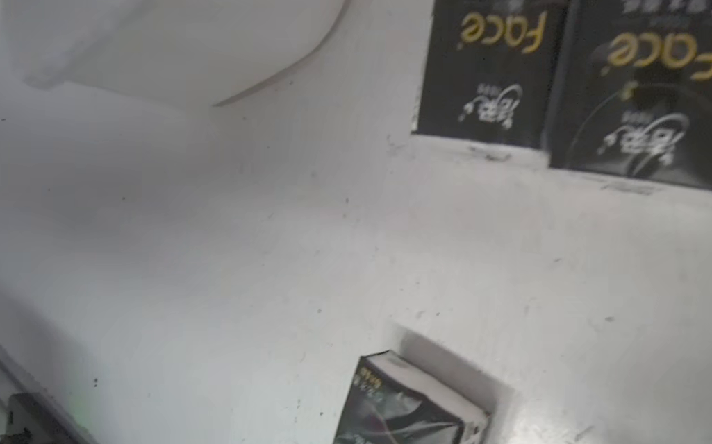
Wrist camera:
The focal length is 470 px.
What's the camera's distance to the spot at pixel column 418, row 260, in centimeters?
Roughly 16.6 centimetres

What's the camera's distance to the spot at pixel column 376, row 182, in centimeters?
Roughly 18.3 centimetres

What's the camera's distance to the spot at pixel column 188, row 442, in centimeters?
Roughly 25.9 centimetres

